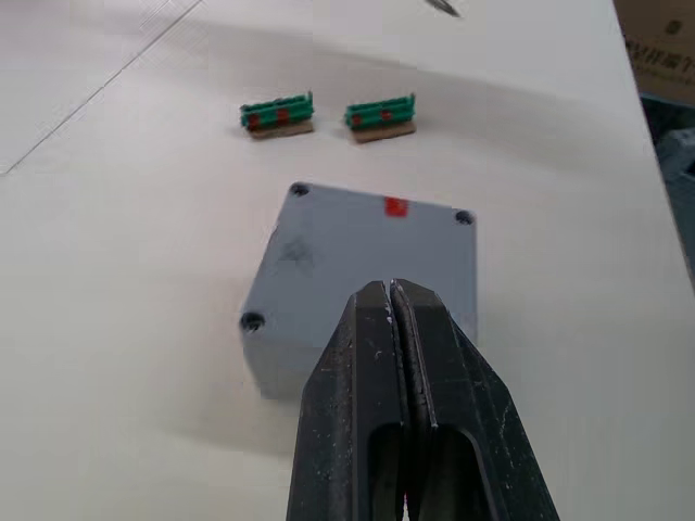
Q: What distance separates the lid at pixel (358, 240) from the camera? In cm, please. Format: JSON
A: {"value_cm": 15.4}
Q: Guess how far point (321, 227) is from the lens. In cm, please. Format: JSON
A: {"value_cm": 15.6}
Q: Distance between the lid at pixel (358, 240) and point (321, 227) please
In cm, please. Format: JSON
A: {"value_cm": 1.4}
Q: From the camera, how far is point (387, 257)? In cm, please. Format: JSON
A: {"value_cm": 15.0}
